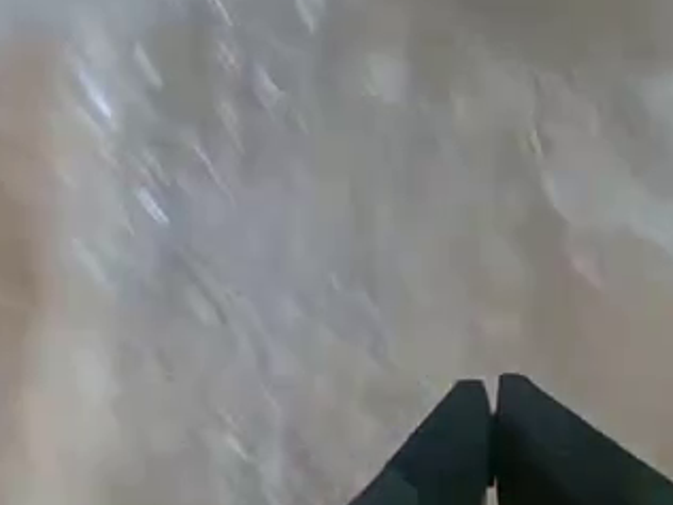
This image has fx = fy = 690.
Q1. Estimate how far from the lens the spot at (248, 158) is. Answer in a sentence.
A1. From where the picture was taken, the spot at (248, 158) is about 18.0 cm away.

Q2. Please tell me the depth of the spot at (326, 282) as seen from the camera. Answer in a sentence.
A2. By my estimate, the spot at (326, 282) is 16.2 cm from the camera.

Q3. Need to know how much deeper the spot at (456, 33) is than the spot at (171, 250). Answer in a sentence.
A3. The extra depth of the spot at (456, 33) over the spot at (171, 250) is 2.6 cm.

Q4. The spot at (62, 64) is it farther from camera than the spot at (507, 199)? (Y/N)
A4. Y.

